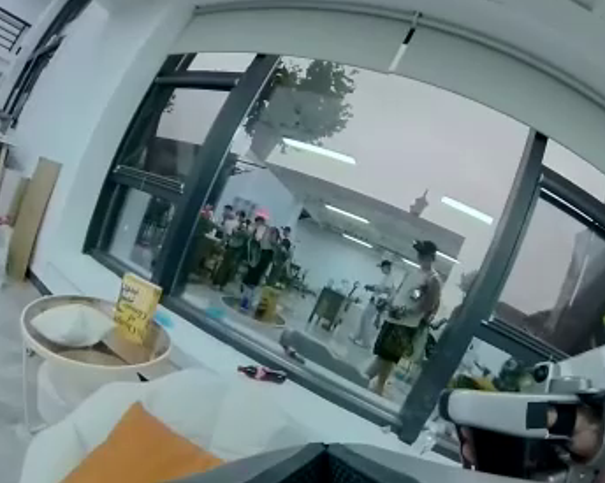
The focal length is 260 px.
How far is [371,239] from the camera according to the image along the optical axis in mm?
1475

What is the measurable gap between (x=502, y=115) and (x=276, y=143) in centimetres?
132.8

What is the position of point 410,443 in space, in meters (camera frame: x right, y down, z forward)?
(0.519, 0.938, 0.953)

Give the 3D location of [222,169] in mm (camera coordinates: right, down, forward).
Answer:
(-506, -471, 1727)

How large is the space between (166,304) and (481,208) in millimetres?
1885

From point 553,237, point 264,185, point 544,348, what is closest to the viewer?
point 544,348

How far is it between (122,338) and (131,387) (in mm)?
283

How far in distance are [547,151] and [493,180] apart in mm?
326

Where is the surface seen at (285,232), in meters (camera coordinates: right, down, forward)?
(-0.102, -0.055, 1.661)

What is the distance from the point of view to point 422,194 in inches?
54.66

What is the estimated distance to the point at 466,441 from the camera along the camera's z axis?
143mm

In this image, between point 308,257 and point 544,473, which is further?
point 308,257

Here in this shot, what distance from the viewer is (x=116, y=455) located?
16.28 inches

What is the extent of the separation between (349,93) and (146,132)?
1488 millimetres

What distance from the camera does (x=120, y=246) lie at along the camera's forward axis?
1962mm

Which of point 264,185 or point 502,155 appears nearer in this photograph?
point 502,155

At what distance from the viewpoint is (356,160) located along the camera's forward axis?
5.081ft

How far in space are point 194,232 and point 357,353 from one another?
126.4 cm

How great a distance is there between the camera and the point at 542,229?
1.09 metres

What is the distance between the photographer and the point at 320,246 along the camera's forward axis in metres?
1.58

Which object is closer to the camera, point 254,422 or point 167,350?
point 254,422

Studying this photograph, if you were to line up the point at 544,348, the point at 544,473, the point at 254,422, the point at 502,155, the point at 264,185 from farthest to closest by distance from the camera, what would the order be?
the point at 264,185 > the point at 502,155 > the point at 544,348 > the point at 254,422 > the point at 544,473

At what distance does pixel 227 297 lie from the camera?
1.73 metres
